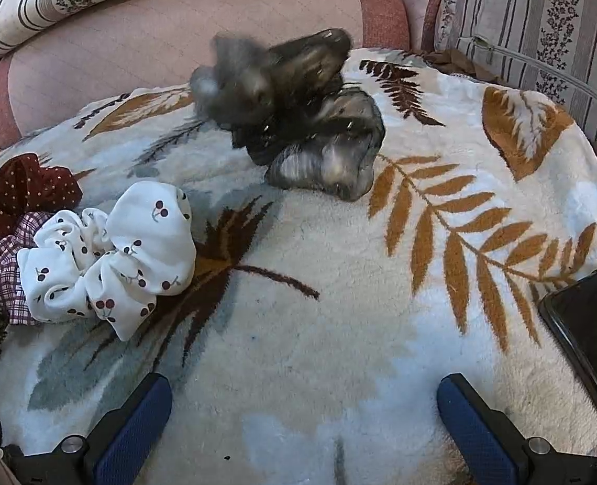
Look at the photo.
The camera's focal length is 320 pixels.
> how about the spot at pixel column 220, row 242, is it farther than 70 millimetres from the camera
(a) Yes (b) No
(a)
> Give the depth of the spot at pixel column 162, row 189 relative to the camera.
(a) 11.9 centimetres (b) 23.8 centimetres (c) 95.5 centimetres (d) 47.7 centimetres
(a)
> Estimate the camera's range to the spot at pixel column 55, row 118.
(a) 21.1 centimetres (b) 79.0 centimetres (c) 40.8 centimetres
(c)
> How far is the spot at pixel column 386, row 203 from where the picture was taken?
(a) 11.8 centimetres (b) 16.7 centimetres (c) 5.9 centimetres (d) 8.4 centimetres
(b)
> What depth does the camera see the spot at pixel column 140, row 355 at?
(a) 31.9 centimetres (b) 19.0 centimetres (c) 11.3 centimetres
(c)
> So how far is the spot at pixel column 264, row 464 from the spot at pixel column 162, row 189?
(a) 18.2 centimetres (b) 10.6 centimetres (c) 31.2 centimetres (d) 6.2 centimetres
(b)
